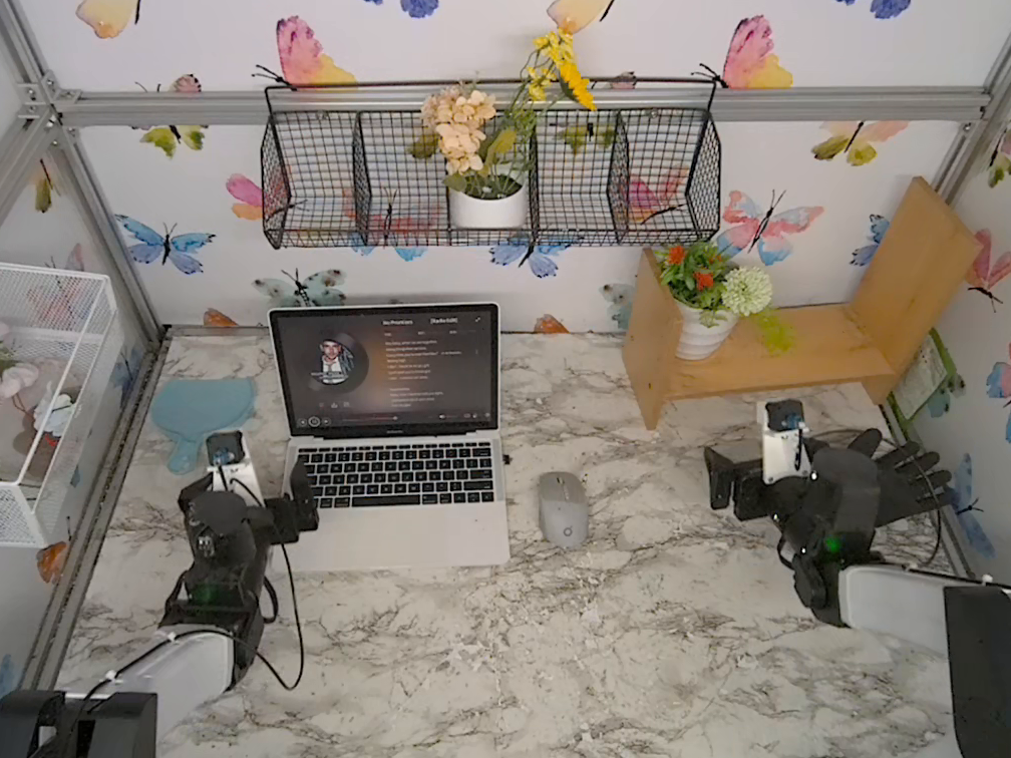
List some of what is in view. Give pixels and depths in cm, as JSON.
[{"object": "green artificial plant with flowers", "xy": [697, 277], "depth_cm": 97.4}, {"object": "white pot with beige flowers", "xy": [484, 178], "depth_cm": 90.8}, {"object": "white ribbed flower pot", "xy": [700, 334], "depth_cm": 102.0}]
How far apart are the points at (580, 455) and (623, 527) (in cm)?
12.7
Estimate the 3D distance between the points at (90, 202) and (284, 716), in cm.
73.3
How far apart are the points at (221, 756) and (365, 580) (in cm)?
25.0
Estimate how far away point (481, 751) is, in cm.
83.0
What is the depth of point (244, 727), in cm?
84.8
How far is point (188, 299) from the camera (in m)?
1.22
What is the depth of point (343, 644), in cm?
90.6
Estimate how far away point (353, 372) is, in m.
1.03
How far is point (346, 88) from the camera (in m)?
0.97
